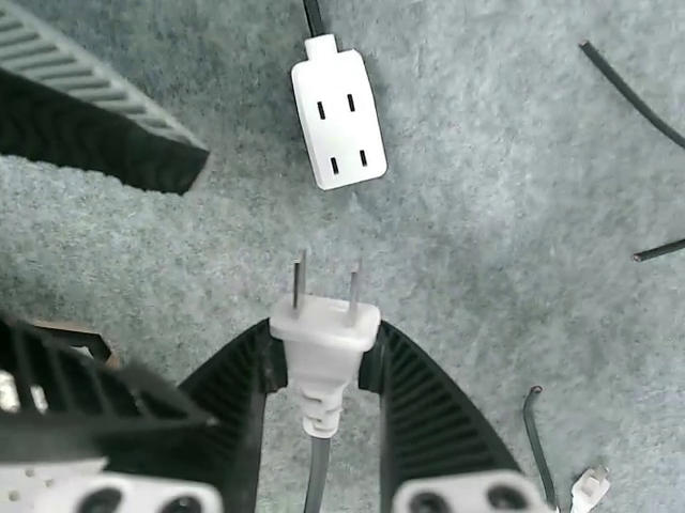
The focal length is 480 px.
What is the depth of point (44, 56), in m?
0.094
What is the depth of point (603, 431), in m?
0.289
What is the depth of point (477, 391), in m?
0.271
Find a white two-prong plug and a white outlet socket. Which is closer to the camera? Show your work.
White two-prong plug: pixel (322, 322), depth ≈ 12.7 cm
White outlet socket: pixel (340, 120), depth ≈ 19.4 cm
Depths: 12.7 < 19.4
Closer: white two-prong plug
